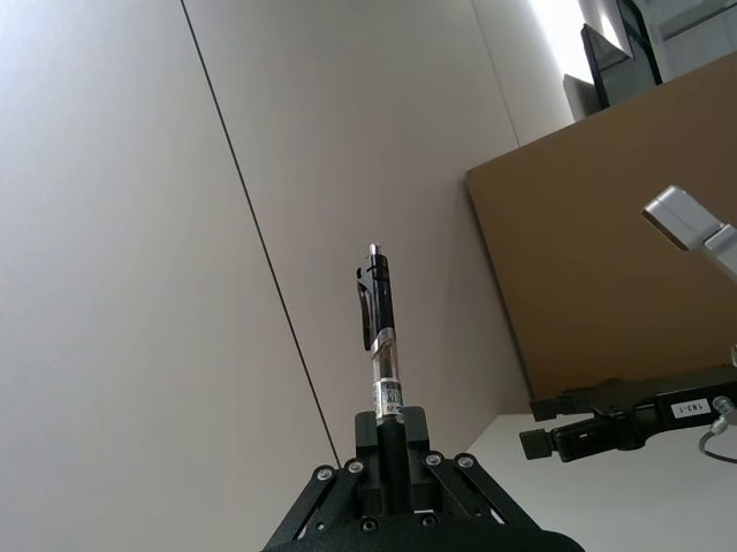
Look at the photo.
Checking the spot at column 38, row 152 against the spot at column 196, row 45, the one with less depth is the spot at column 38, row 152.
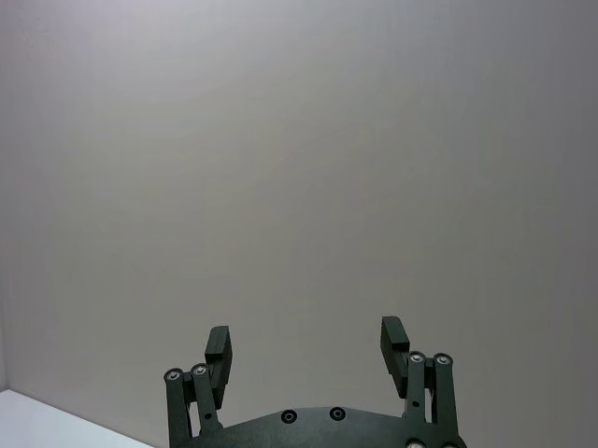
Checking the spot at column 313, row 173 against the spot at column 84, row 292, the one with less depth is the spot at column 313, row 173.
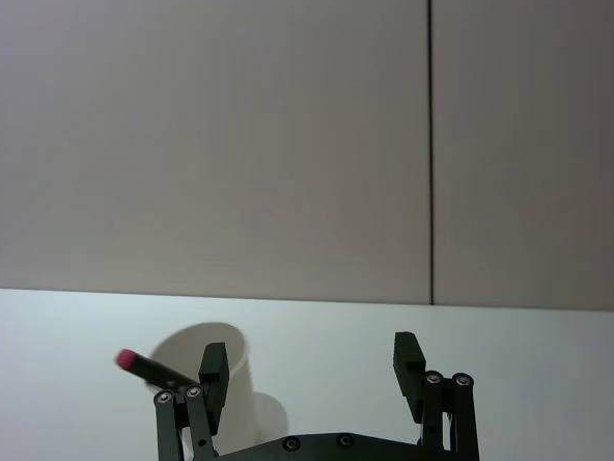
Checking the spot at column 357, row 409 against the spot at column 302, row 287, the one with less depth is the spot at column 357, row 409.
